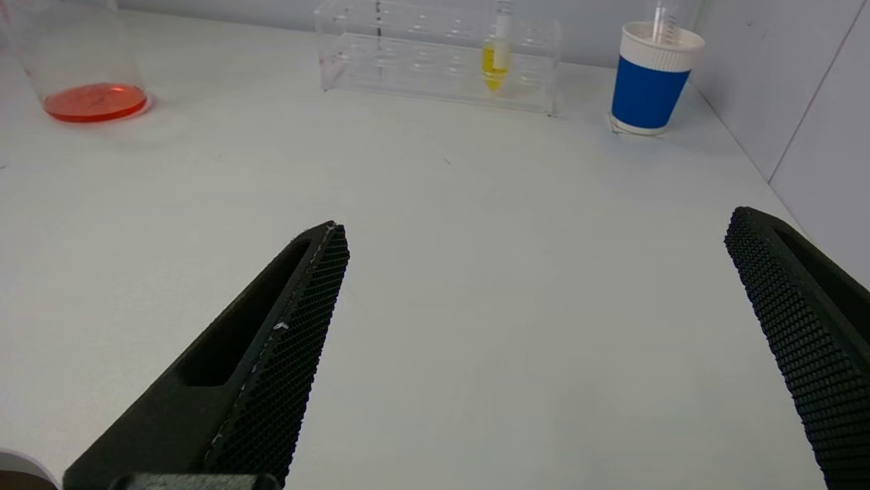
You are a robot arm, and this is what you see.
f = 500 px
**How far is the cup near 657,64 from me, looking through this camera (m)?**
0.456 m

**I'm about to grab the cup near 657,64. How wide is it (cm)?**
6.3 cm

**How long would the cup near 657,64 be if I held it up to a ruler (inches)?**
3.5 in

